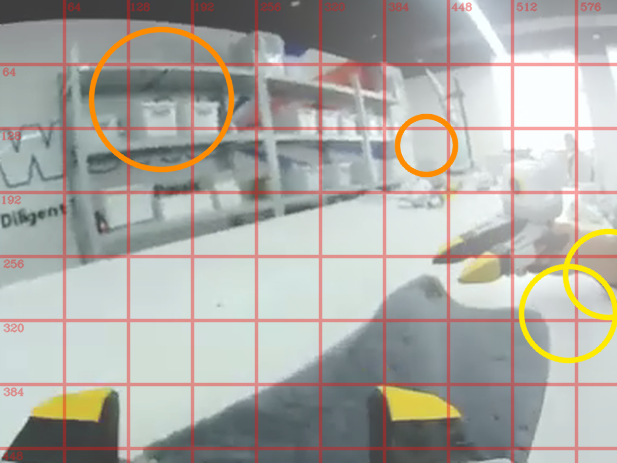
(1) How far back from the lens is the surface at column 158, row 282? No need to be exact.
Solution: approx. 2 ft
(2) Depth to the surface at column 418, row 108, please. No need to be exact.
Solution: approx. 19 ft
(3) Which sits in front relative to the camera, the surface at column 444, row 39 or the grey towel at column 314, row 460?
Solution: the grey towel at column 314, row 460
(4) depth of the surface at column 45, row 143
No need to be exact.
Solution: approx. 6 ft
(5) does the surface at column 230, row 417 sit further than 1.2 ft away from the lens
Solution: nope
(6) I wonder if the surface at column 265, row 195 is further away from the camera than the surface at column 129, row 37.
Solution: yep
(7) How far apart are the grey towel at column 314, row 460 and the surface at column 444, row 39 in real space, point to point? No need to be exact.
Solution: approx. 18 ft
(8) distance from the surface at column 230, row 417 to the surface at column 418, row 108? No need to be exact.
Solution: approx. 21 ft
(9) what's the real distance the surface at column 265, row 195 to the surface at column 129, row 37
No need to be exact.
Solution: approx. 7 ft
